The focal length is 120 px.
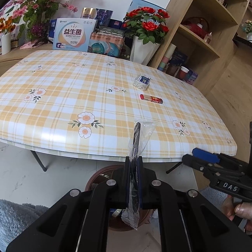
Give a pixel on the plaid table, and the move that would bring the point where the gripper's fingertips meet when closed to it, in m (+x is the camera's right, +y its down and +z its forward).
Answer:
(66, 93), offset (-0.172, -0.128, 0.161)

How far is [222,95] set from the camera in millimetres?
677

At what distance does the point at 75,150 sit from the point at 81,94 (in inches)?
6.37

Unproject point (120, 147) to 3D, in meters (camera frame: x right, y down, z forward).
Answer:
(-0.012, 0.043, 0.244)

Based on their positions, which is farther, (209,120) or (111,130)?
(209,120)

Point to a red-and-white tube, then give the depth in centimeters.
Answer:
(151, 98), 38.7 centimeters

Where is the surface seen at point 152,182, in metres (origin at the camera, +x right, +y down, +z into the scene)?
(0.019, 0.041, 0.078)

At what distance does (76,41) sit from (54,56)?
241mm

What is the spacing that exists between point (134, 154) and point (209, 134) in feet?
1.384

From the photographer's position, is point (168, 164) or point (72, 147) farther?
point (168, 164)

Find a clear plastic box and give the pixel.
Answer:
[142, 82]

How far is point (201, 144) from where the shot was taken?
331mm

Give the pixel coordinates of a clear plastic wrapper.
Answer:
(143, 128)

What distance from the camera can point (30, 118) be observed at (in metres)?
0.206

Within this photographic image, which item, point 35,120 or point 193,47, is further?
point 193,47

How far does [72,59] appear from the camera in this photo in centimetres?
45.2

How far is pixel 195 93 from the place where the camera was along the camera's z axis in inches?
26.79

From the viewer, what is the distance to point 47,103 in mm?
248

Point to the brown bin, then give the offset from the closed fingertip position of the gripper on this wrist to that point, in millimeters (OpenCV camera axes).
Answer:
(97,176), offset (-117, 150, 279)

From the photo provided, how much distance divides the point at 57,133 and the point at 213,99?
40.76 inches

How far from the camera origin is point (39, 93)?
10.24 inches

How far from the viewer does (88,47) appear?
0.577 meters

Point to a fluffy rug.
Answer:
(8,217)
